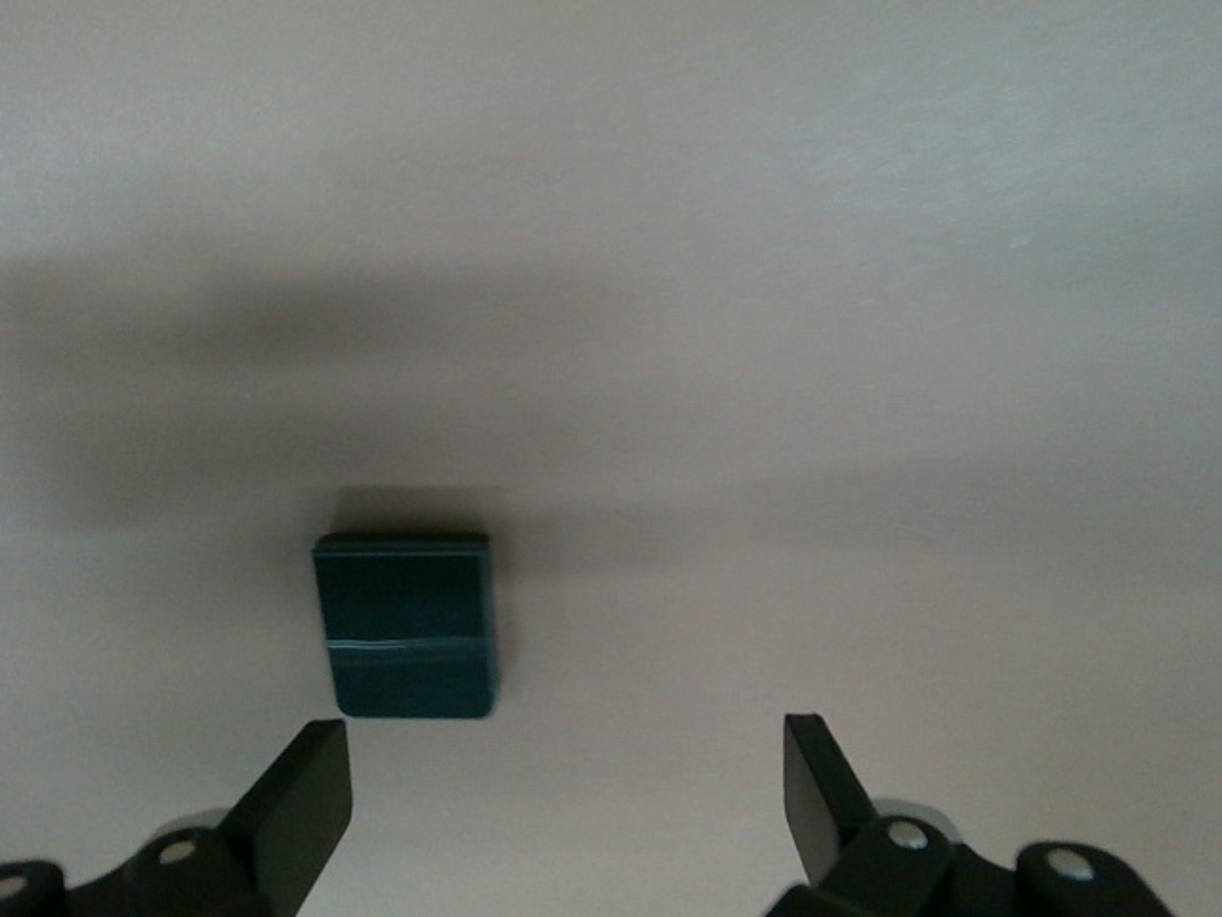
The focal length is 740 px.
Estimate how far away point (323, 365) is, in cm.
29.4
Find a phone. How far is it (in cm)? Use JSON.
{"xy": [407, 625], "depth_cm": 30.4}
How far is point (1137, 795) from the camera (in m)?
0.338
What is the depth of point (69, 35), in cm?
26.1
